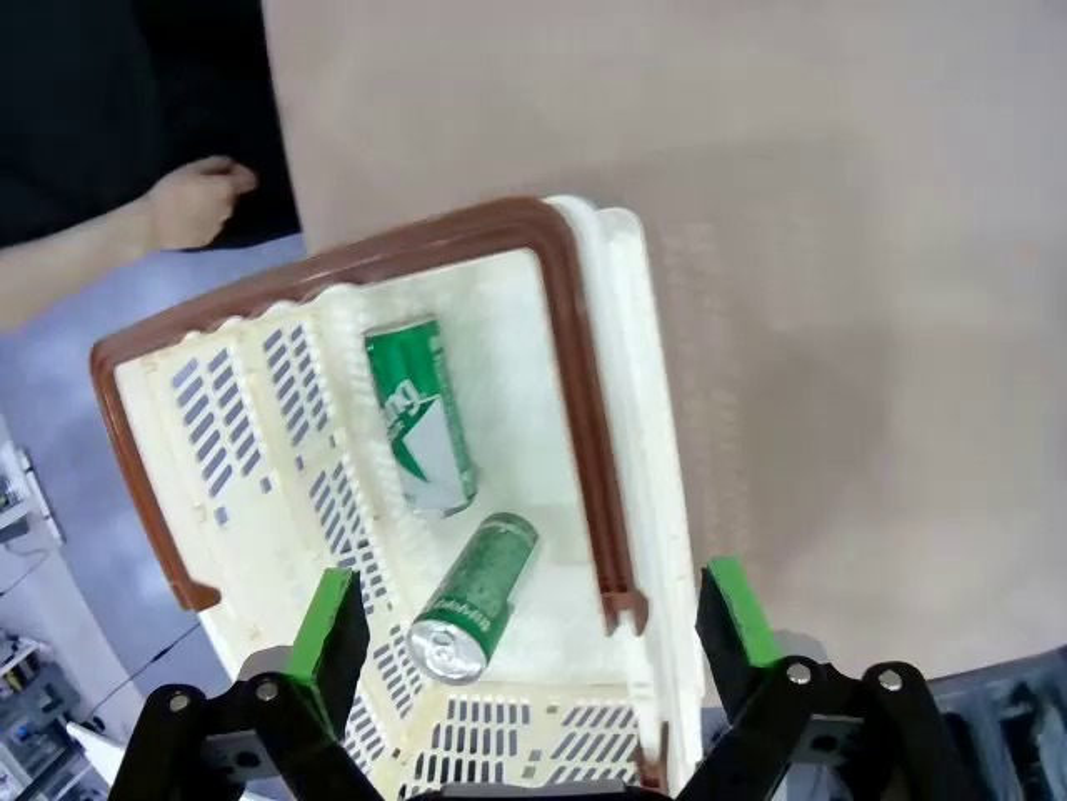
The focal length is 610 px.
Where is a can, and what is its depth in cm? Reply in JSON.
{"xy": [454, 638], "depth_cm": 32.9}
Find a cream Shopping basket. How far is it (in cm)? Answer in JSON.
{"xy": [245, 426], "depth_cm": 35.0}
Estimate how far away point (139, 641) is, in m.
2.33
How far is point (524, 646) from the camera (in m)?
0.48
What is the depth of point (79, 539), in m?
2.21
